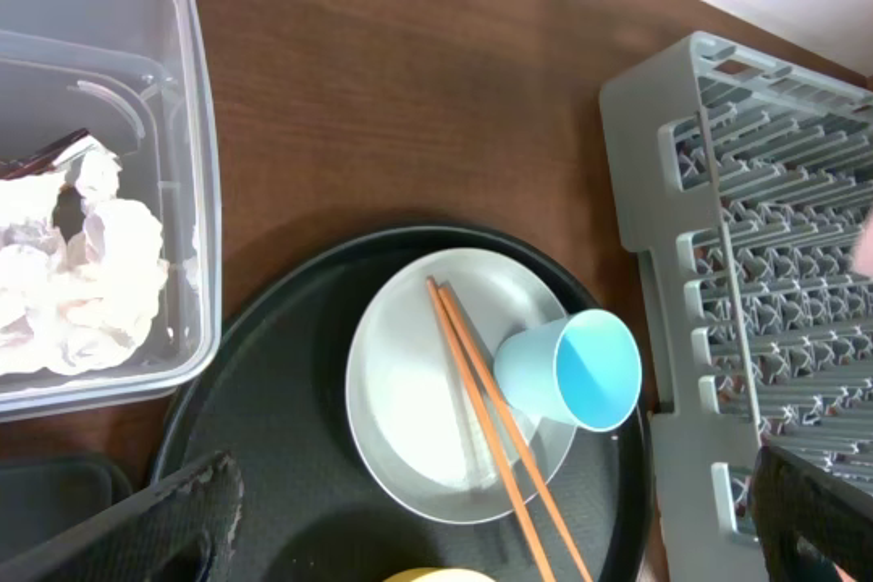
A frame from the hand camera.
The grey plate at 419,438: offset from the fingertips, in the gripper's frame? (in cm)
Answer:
Left 5.4 centimetres; down 17.2 centimetres; forward 20.3 centimetres
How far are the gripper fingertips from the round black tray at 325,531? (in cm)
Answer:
27.0 centimetres
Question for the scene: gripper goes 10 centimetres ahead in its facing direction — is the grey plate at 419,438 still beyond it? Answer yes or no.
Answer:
Yes
